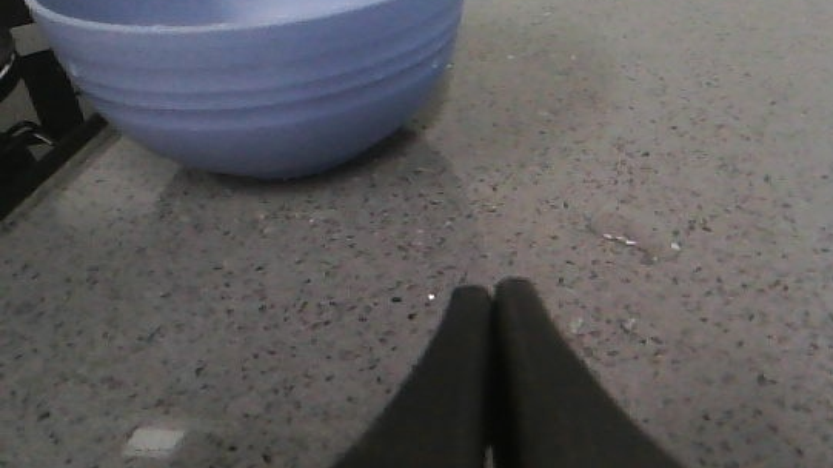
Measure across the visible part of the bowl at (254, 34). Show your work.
Physical size ~ 12.4 cm
Opposite edges: (50, 43), (454, 43)
Size in the image = 454 - 50 = 404 px
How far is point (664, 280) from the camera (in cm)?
22.2
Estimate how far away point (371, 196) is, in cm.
26.6
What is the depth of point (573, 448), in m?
0.07
